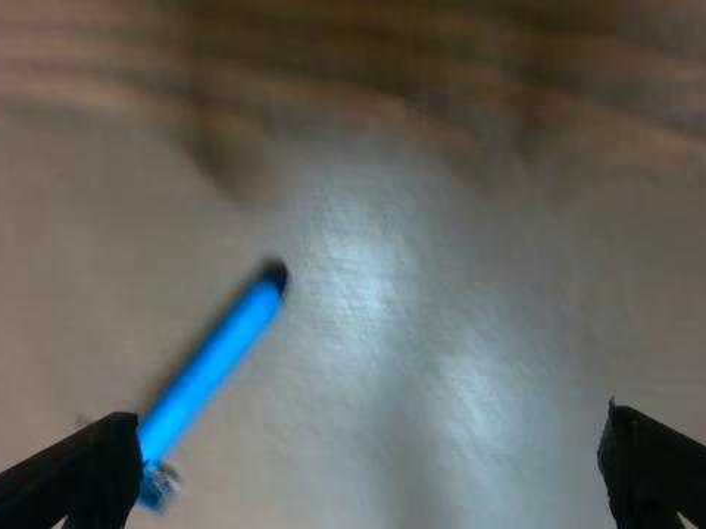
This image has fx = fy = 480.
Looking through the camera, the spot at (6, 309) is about 7 inches away.
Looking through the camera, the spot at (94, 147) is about 6 inches away.
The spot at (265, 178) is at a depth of 6 inches.
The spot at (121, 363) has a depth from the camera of 7 inches.
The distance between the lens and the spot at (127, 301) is 6 inches.
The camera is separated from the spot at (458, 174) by 5 inches.
